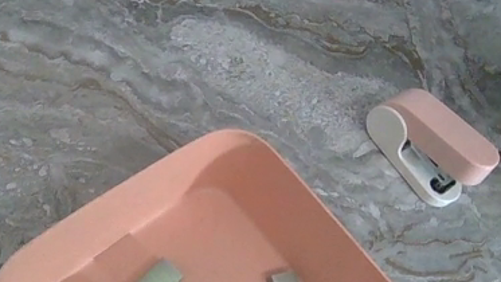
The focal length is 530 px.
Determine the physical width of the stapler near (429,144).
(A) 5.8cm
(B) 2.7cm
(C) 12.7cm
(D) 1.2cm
(A)
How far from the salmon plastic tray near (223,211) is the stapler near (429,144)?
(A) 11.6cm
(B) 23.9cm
(A)
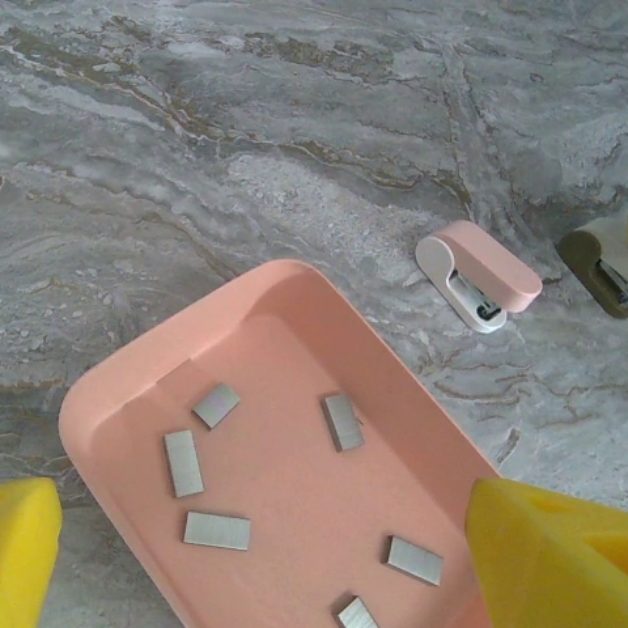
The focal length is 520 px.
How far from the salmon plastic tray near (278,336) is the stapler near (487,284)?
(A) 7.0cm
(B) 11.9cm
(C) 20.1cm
(B)
